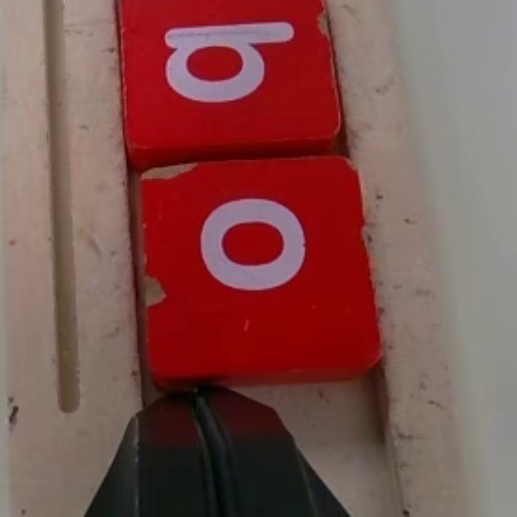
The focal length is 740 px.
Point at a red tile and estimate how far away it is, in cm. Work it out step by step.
Location: (227, 54)
Endpoints: (123, 70), (331, 51)
Size in pixels = sqrt((331 - 123)^2 + (70 - 51)^2) = 209 px
Physical size: about 2.9 cm
Depth = focal length * physical size / size in pixels = 740 * 2.9 / 209 = 10.3 cm
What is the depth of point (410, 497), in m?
0.095
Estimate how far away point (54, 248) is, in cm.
10.8
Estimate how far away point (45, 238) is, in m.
0.107
